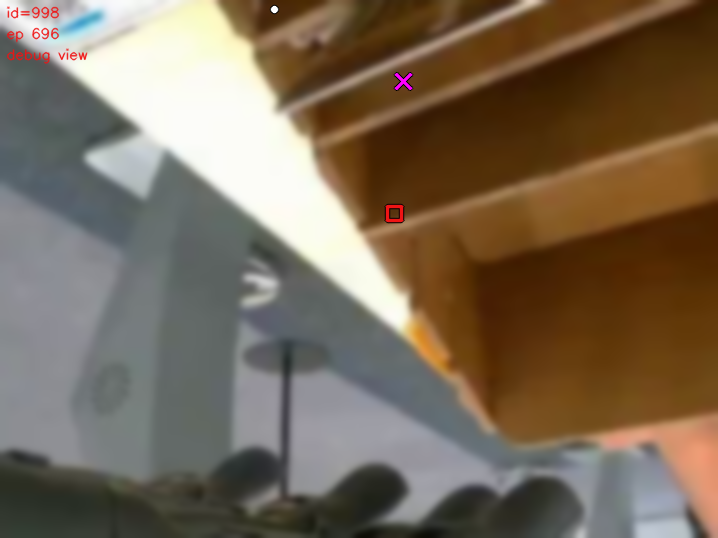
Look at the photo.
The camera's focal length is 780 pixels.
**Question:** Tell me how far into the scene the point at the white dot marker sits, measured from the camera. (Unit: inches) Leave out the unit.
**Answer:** 6.4

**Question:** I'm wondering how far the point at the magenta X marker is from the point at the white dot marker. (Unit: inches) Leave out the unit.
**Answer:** 1.2

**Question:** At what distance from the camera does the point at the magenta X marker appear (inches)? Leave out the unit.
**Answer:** 6.8

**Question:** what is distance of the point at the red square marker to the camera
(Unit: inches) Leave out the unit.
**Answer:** 7.3

